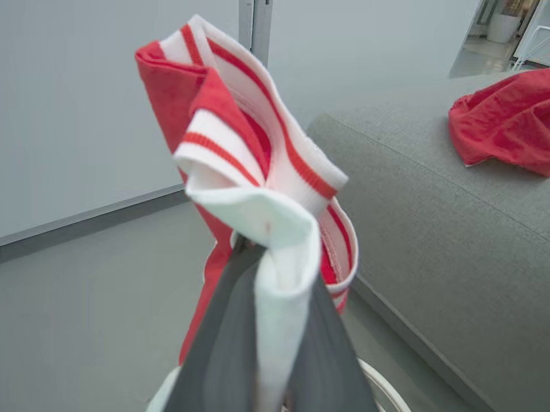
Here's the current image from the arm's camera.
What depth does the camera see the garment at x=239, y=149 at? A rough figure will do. 3 in
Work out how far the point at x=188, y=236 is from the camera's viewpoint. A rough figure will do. 26 in
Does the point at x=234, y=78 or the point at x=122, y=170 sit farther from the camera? the point at x=122, y=170
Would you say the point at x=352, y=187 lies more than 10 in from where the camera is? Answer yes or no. yes
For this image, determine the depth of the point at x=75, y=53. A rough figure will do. 17 in
